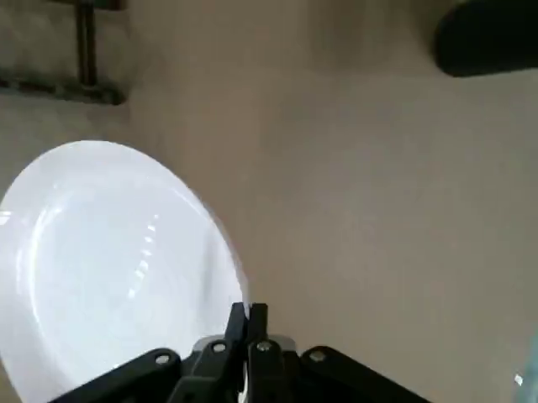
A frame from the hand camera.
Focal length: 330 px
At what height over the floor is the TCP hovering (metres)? 0.315 metres
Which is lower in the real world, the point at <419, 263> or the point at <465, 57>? The point at <419, 263>
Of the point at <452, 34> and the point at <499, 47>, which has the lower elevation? The point at <452, 34>
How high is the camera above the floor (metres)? 0.450 metres
